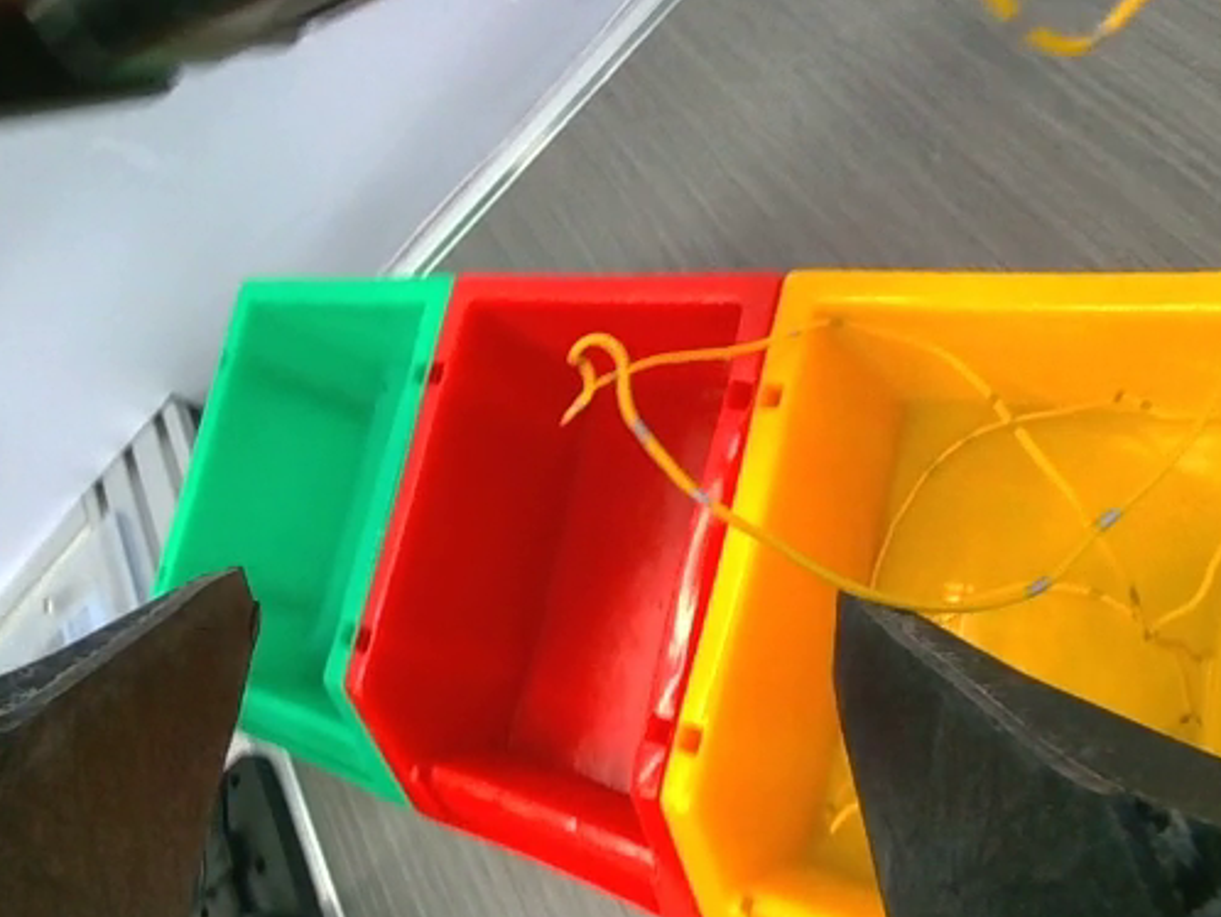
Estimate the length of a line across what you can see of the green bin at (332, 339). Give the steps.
Physical size: about 17.9 cm
Edge pixels: (276, 743), (318, 281)
Apparent size = sqrt((318 - 276)^2 + (743 - 281)^2) = 464 px
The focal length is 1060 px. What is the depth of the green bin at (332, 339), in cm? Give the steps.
Distance from the camera = focal length * physical size / apparent size = 1060 * 17.9 / 464 = 40.9 cm
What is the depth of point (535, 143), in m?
0.464
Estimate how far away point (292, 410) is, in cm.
43.8
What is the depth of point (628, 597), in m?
0.372
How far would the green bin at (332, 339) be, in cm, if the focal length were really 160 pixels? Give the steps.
Distance from the camera = focal length * physical size / apparent size = 160 * 17.9 / 464 = 6.2 cm
